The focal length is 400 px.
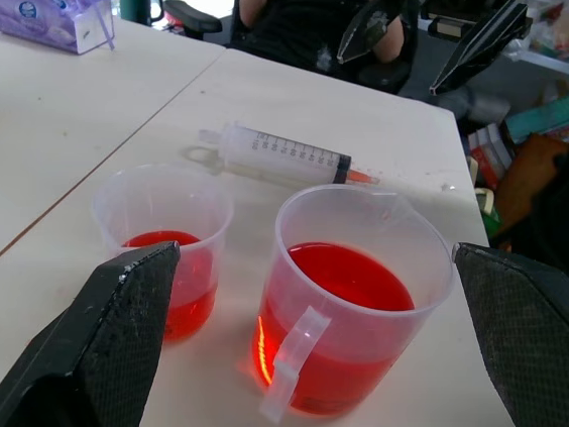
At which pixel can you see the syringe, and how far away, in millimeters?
[285, 153], 393 millimeters

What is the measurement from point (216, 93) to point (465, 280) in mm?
495

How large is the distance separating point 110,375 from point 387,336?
0.142m

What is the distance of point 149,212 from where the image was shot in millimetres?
261

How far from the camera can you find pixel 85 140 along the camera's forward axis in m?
0.392

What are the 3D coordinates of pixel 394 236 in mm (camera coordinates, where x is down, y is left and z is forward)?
(14, -66, 240)

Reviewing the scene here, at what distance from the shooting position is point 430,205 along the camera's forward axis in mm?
435

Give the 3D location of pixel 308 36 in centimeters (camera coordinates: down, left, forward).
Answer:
(-45.3, -6.0, 103.7)

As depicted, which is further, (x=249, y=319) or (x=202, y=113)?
(x=202, y=113)

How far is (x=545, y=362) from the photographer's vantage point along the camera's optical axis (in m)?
0.067

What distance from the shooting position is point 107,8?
0.566m

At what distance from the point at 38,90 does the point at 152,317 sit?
47.1cm

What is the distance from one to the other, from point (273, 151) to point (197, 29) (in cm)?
81.3

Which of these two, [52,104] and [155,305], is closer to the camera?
[155,305]

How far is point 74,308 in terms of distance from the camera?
6.4cm

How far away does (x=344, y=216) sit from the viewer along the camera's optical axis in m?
0.247

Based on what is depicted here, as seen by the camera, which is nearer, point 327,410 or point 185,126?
point 327,410

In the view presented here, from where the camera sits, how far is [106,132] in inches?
16.17
